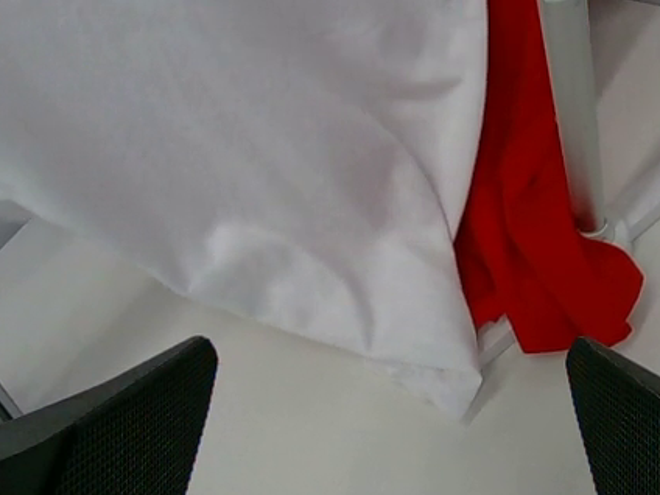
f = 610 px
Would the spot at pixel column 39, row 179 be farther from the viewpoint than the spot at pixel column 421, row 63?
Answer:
No.
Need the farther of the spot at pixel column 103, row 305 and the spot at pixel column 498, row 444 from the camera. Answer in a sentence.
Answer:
Of the spot at pixel column 103, row 305 and the spot at pixel column 498, row 444, the one sitting further away is the spot at pixel column 103, row 305.
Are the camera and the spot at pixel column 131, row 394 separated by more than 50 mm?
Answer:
Yes.
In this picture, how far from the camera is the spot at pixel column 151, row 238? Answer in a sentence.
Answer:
From the viewpoint of this photo, the spot at pixel column 151, row 238 is 403 mm away.
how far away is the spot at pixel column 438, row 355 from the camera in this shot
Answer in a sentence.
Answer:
The depth of the spot at pixel column 438, row 355 is 434 mm.
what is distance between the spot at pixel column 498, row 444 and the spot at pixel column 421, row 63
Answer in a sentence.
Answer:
The 3D distance between the spot at pixel column 498, row 444 and the spot at pixel column 421, row 63 comes to 299 mm.
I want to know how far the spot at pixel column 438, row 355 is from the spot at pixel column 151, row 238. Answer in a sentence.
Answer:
distance from the spot at pixel column 438, row 355 to the spot at pixel column 151, row 238 is roughly 211 mm
